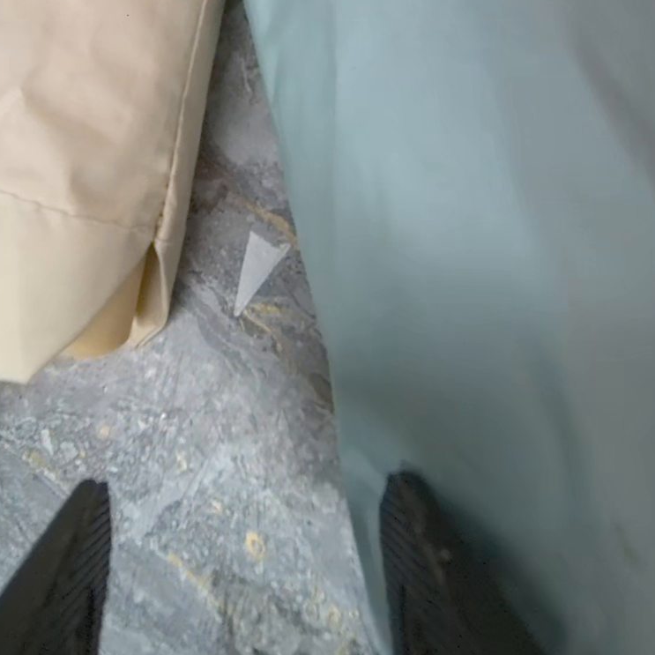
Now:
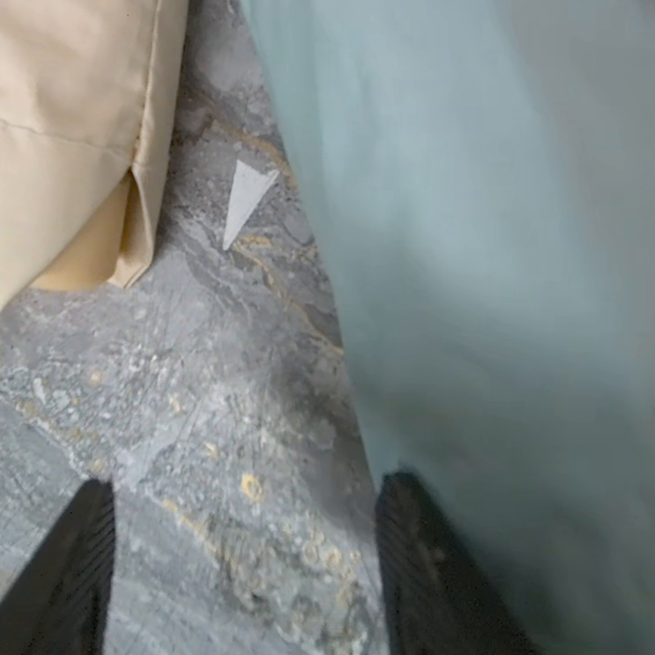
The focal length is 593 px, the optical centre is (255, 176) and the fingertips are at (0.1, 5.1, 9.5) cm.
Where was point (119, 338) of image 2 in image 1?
[128, 394]
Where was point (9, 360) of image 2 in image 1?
[16, 410]
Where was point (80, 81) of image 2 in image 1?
[111, 166]
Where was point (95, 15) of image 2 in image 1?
[128, 105]
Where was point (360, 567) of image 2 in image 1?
[358, 625]
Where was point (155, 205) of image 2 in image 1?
[171, 274]
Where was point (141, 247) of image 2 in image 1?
[155, 311]
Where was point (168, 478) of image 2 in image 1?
[173, 532]
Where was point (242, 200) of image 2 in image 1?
[254, 270]
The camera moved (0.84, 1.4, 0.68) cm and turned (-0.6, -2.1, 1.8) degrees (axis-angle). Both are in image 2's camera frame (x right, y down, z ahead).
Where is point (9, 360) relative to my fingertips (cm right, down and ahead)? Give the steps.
Same point in image 1: (16, 410)
Lens distortion: small, but non-square pixels can throw off triangulation
Estimated depth ≈ 15.8 cm
Right of the camera ≈ -6.6 cm
Down from the camera ≈ 4.6 cm
From the fingertips = (right, down, depth) - fingertips = (-6.6, 4.6, 15.8) - (0.1, 5.1, 9.5) = (-6.7, -0.5, 6.3) cm
Between the fingers? no
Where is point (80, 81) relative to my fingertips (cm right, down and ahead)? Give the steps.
Same point in image 1: (111, 166)
Lens distortion: small
Corrected for the turn = (111, 166) rotated by (0.6, 2.1, -1.8) degrees = (133, 164)
Shift in y = 164 - 81 = 83 px
Pixels from centre = 164 - 176 = -12 px
Depth = (focal length · move down - pixels from centre · move ahead) / shift = (593 · 1.4 - (-12) · 0.68) / 83 = (830.2 - (-8.16)) / 83 = 838.36 / 83 = 10.1 cm
Right of the camera = (x - centre x) · depth / focal length = (80 - 255) · 10.1 / 593 = -3.0 cm
Down from the camera = (y - centre y) · depth / focal length = (81 - 176) · 10.1 / 593 = -1.6 cm
From the fingertips = (right, down, depth) - fingertips = (-3.0, -1.6, 10.1) - (0.1, 5.1, 9.5) = (-3.1, -6.7, 0.6) cm
Between the fingers? no
